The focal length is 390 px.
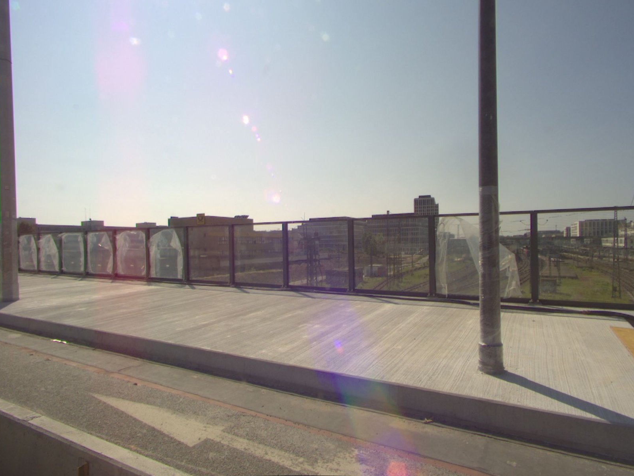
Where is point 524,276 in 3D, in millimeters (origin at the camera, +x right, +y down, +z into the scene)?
(4223, 757, 8092)

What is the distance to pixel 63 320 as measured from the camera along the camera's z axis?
23.1 ft

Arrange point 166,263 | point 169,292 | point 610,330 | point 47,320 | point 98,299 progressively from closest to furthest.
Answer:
point 610,330 → point 47,320 → point 98,299 → point 169,292 → point 166,263

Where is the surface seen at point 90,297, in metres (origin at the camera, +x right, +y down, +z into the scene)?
(-5.80, 1.47, 9.69)

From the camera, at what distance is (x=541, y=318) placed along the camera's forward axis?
22.2 feet

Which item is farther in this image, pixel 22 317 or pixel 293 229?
pixel 293 229

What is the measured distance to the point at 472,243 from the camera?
856 centimetres

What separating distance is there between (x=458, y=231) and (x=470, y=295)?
1.36 m

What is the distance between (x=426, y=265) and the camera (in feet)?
29.6

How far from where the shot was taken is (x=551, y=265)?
310 inches

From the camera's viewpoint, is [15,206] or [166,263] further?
[166,263]

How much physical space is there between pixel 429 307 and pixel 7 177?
10616 millimetres

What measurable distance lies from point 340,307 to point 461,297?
9.20ft

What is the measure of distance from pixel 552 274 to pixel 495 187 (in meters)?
4.78

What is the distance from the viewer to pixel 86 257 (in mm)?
15718

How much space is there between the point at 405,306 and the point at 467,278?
1696 millimetres

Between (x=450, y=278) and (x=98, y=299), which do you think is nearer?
(x=450, y=278)

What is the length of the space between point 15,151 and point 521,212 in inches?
479

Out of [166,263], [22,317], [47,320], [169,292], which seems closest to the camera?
[47,320]

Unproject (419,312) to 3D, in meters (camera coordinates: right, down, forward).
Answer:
(1.92, 1.34, 7.34)

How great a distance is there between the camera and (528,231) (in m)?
8.06

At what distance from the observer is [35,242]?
1804cm

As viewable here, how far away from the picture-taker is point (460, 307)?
786cm
